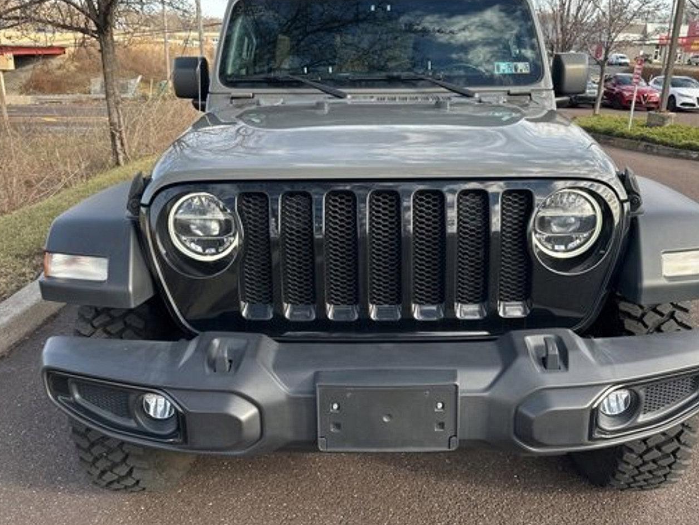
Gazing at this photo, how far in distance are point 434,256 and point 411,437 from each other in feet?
1.91

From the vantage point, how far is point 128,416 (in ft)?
7.27

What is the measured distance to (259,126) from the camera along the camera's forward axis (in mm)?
2659

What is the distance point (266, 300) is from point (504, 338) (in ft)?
2.60

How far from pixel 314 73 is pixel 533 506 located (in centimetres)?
221

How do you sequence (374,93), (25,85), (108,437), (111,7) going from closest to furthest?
1. (108,437)
2. (374,93)
3. (111,7)
4. (25,85)

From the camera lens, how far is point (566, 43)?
19.3m

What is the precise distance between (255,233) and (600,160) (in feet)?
3.89

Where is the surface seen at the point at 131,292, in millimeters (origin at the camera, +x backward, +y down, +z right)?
(-2199, 96, -698)

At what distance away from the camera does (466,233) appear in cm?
217

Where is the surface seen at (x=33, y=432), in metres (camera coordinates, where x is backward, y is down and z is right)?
(-3.18, 0.78, -1.45)

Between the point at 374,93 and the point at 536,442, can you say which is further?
the point at 374,93

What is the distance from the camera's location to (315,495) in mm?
2687

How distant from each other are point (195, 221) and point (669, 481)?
2021mm

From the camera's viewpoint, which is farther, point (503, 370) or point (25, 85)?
point (25, 85)

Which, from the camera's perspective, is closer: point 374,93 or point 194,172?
point 194,172

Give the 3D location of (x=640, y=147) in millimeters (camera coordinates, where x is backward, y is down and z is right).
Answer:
(-13811, -2388, 6065)

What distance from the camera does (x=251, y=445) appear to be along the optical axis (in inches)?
81.9

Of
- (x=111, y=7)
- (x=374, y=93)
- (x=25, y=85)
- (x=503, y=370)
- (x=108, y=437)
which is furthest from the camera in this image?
(x=25, y=85)

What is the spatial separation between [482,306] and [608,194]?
543 millimetres

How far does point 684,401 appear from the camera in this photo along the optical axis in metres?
2.17

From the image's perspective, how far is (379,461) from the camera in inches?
114

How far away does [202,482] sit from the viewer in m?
2.78
